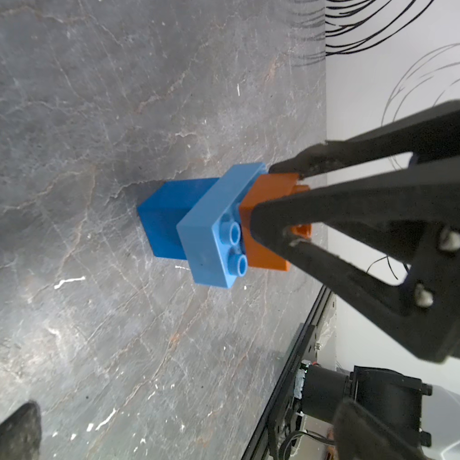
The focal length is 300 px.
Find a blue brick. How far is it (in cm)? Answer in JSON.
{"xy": [207, 230], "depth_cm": 12.7}
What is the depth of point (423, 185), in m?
0.085
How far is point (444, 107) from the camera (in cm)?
11.9
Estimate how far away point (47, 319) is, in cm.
12.9
